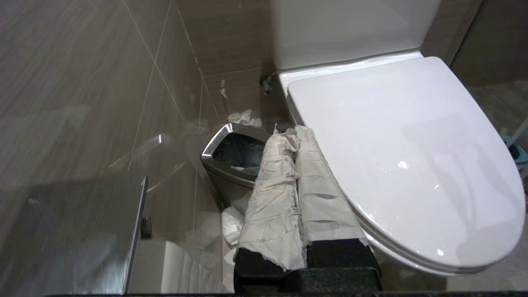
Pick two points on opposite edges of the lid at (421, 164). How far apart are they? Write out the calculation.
Actual size ≈ 47.8 cm
Edges: (366, 68), (481, 268)
Size in the image = √((481 − 366)² + (268 − 68)²) = 231 px
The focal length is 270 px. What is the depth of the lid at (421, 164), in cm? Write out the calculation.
Distance = focal length × actual size ÷ size in the image = 270 × 47.8 ÷ 231 = 55.9 cm
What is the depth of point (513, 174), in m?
0.479
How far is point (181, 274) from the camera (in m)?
0.339
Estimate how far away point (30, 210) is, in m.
0.243
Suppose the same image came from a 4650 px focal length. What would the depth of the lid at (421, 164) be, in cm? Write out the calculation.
Distance = focal length × actual size ÷ size in the image = 4650 × 47.8 ÷ 231 = 962.2 cm
